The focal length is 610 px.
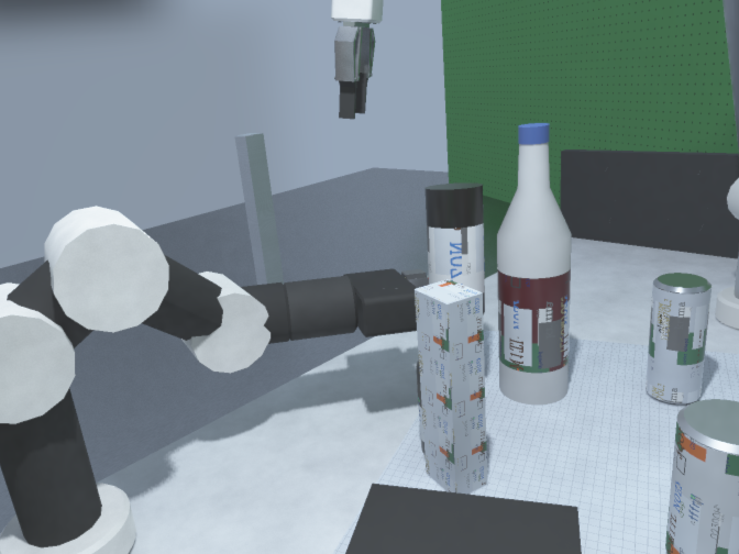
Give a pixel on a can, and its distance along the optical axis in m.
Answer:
(726, 479), 0.416 m

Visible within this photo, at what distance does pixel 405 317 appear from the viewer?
61.4 cm

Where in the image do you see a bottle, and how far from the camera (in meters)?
[533,281], 0.648 meters

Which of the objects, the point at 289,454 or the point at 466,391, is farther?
the point at 289,454

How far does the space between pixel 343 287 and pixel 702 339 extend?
37.0cm

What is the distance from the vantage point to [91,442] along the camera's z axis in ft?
6.636

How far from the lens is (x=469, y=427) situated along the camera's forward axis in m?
0.543

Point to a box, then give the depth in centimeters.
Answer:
(452, 384), 51.9 centimeters

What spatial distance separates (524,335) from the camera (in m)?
0.672

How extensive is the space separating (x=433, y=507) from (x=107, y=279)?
1.057 ft

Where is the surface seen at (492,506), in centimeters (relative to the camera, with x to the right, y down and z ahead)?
(10.1, 19.1, 51.7)

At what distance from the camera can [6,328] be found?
0.414 meters

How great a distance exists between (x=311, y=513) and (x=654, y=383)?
39.3 cm

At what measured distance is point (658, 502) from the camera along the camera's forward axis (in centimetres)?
53.8

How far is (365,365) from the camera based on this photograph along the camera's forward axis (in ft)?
2.683

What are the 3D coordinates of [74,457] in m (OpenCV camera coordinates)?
(-0.238, 0.146, 0.483)

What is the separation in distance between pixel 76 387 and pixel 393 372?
204.1 cm

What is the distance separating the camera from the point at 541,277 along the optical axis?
0.645 m

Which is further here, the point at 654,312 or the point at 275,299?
the point at 654,312

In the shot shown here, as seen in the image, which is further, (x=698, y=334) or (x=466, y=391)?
(x=698, y=334)
